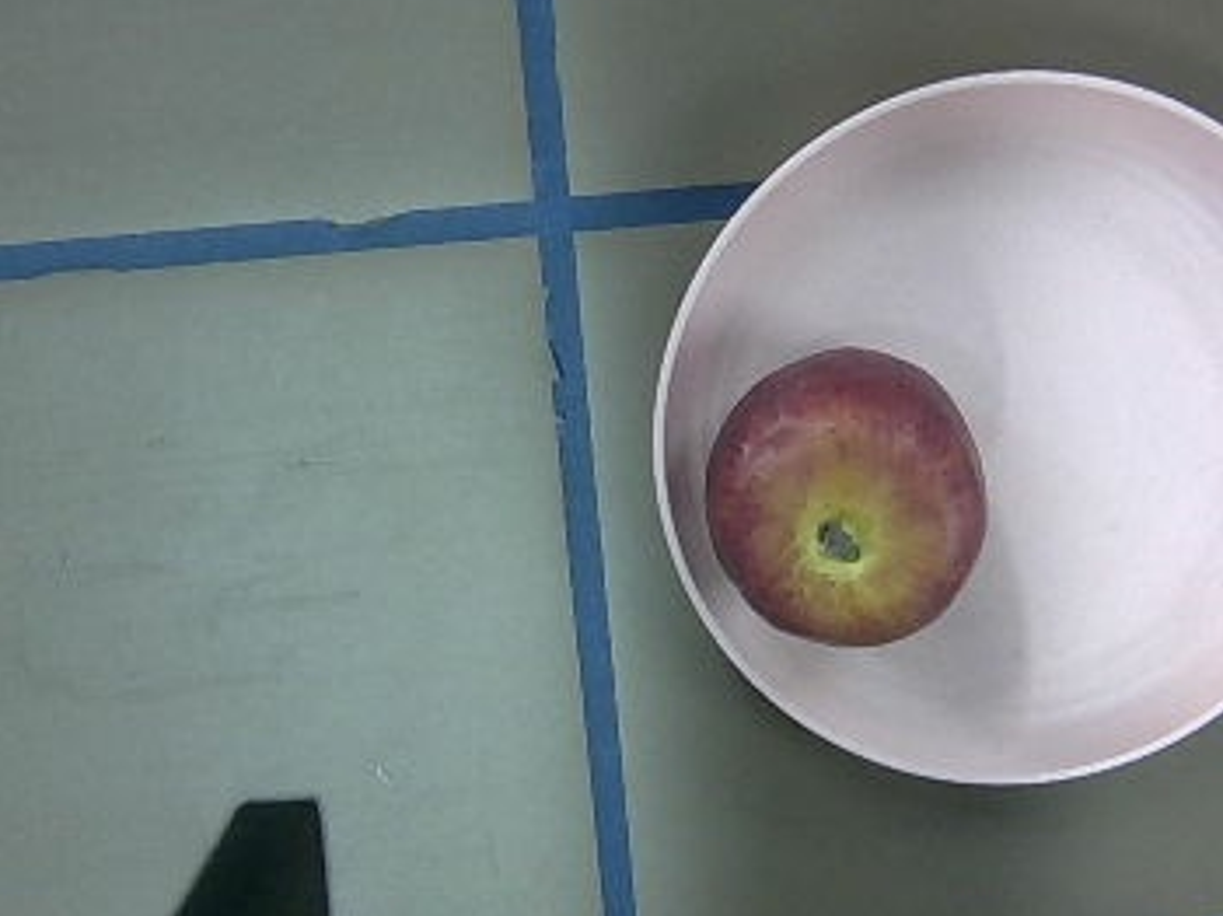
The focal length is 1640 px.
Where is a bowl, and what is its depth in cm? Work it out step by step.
Position in the image: (1137, 316)
Edge pixels: (1015, 71), (1015, 781)
Apparent span = 781 - 71 = 710 px
Actual span ≈ 19.7 cm
Depth = focal length · actual span / apparent span = 1640 · 19.7 / 710 = 45.5 cm
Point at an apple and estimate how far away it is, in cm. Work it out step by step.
Position in the image: (843, 466)
Edge pixels: (845, 347), (845, 645)
Apparent span = 645 - 347 = 298 px
Actual span ≈ 7.6 cm
Depth = focal length · actual span / apparent span = 1640 · 7.6 / 298 = 41.8 cm
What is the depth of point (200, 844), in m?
0.492
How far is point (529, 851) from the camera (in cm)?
49.5
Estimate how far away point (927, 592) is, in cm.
40.3
